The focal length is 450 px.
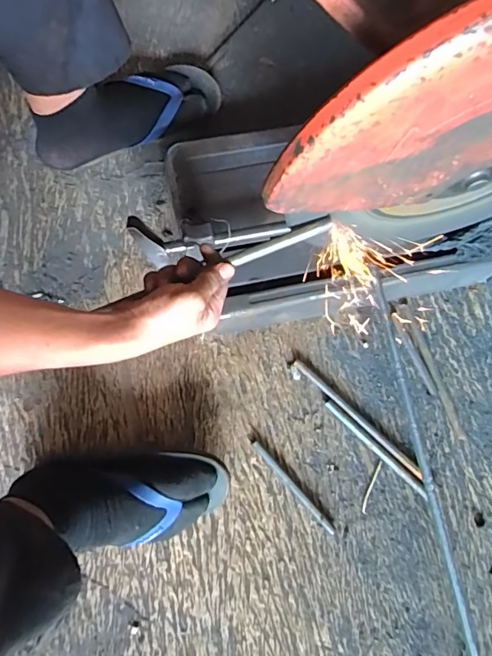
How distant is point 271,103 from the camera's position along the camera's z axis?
0.704m

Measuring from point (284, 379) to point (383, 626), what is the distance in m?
0.329

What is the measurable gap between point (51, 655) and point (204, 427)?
31.5 cm

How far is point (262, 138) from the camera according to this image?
0.628 metres

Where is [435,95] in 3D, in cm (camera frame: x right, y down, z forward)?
(10.5, -12.9, 25.0)

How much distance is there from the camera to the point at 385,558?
1.902 feet

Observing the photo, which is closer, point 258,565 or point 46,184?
point 258,565

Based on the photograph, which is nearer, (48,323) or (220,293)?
(48,323)

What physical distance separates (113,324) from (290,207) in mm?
170

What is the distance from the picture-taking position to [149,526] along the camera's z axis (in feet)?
1.686

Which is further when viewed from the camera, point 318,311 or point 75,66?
point 318,311

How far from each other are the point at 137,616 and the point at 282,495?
0.226 metres

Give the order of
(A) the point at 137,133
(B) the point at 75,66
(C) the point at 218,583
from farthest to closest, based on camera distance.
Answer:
(A) the point at 137,133 → (C) the point at 218,583 → (B) the point at 75,66

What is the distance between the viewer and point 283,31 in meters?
0.735

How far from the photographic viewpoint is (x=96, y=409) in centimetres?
59.5

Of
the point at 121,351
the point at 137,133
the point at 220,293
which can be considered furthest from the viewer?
the point at 137,133

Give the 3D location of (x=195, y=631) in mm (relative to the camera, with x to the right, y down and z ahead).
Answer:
(-61, 369, 548)

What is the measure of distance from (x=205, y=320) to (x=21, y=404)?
0.329m

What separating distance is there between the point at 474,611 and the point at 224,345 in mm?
466

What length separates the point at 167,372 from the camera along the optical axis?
61.2 centimetres

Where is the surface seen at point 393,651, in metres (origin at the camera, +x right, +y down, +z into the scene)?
(0.181, 0.398, 0.556)

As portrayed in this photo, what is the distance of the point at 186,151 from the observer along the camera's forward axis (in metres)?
0.609

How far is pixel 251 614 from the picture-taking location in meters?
0.555
